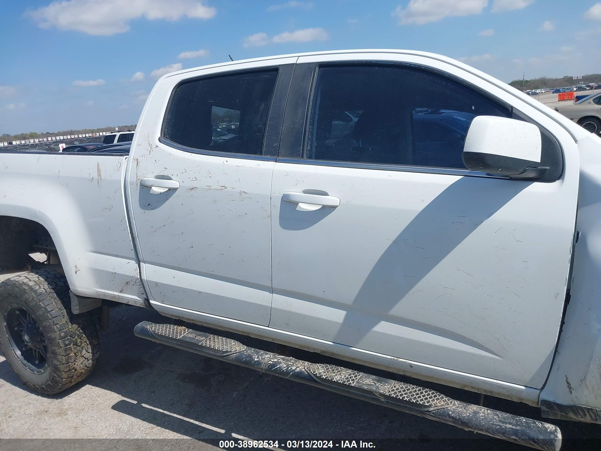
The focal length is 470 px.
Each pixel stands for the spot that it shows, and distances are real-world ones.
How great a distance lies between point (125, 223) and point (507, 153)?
2155 millimetres

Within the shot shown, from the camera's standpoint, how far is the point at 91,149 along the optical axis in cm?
1067

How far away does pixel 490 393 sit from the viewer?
200 cm

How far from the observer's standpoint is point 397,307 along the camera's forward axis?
6.82ft

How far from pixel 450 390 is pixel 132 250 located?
7.13ft

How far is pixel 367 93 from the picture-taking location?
7.47 feet

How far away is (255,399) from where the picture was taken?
3.18 metres

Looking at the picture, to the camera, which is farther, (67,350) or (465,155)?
(67,350)

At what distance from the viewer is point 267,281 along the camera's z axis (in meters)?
2.41

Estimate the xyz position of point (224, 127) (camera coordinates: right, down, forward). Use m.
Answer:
(-0.45, -0.57, 2.72)

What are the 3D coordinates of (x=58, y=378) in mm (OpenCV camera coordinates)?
(-1647, 1040, 3178)

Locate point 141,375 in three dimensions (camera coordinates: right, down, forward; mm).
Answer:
(-1220, 1151, 3588)

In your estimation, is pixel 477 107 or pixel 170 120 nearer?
pixel 477 107

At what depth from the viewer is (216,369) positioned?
3605 mm

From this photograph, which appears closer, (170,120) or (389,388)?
(389,388)

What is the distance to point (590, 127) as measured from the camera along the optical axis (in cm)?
1522

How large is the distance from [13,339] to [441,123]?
3.34 meters

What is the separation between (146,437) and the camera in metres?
2.83

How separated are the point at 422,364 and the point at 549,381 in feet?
1.65

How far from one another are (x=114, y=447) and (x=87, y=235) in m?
1.29

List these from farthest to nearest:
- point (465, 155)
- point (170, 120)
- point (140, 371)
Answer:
point (140, 371) → point (170, 120) → point (465, 155)

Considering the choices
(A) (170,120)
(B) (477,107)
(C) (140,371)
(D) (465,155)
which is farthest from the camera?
(C) (140,371)

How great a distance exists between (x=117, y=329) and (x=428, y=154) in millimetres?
3548
